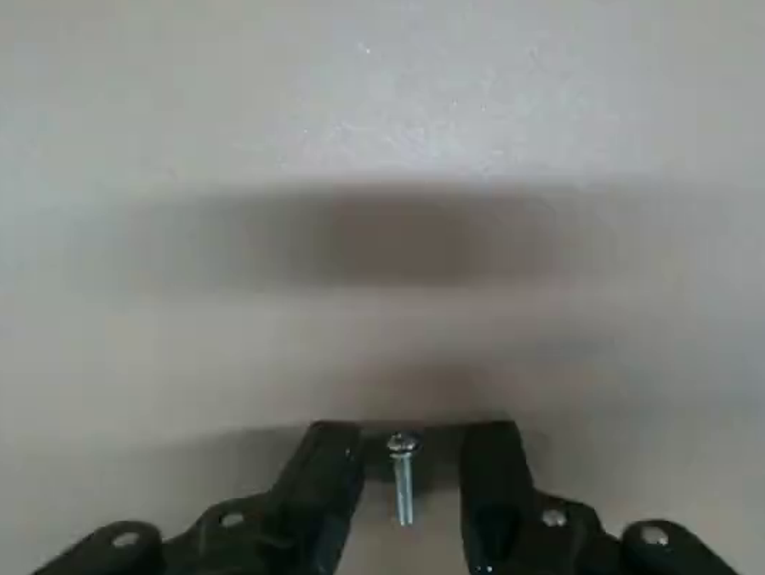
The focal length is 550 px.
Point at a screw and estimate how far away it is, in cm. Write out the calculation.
Position in the image: (404, 444)
Endpoints: (403, 433), (403, 525)
Span in the image = 525 - 433 = 92 px
Physical span ≈ 2.8 cm
Depth = focal length · physical span / span in the image = 550 · 2.8 / 92 = 16.7 cm
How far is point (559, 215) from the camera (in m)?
0.154
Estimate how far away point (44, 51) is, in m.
0.144
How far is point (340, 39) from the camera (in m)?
0.145
